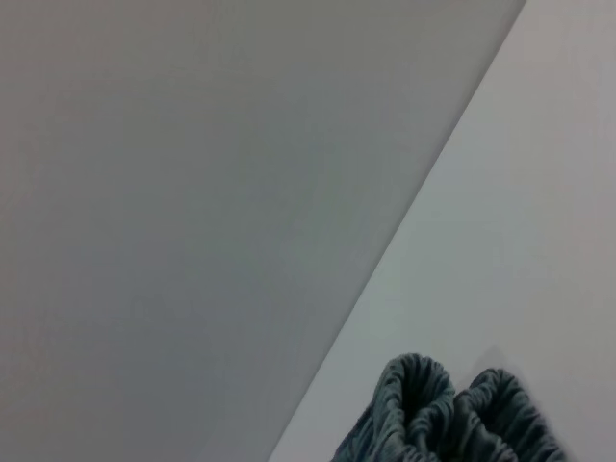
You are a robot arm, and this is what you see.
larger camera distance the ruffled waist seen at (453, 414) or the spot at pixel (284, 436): the spot at pixel (284, 436)
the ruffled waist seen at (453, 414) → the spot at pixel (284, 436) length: 9.6 in
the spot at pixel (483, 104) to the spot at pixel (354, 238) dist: 4.6 in
